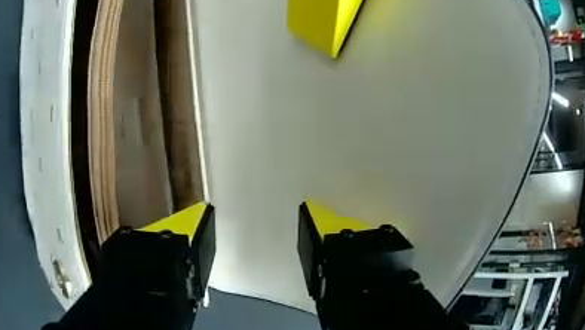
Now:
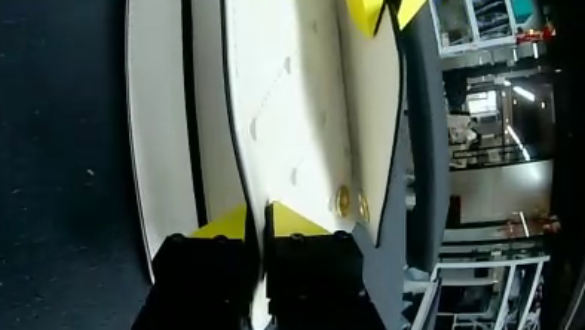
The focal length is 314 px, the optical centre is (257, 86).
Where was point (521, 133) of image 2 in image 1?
[556, 140]
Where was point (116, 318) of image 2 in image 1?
[4, 216]
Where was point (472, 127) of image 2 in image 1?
hidden
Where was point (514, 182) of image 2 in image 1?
[543, 191]
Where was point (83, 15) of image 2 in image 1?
[1, 34]
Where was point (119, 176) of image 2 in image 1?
[14, 126]
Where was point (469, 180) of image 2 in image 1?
hidden
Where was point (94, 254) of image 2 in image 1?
out of view
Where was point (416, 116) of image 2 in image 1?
hidden
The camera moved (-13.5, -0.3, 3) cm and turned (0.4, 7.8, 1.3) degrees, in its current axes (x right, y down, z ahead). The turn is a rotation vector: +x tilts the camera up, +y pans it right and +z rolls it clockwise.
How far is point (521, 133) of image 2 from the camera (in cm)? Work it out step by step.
In image 1: (556, 140)
Lens distortion: too large to triangulate
Estimated depth ≈ 351.3 cm
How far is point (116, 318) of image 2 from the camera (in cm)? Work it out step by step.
In image 1: (4, 216)
Lens distortion: too large to triangulate
Estimated depth ≈ 9.7 cm
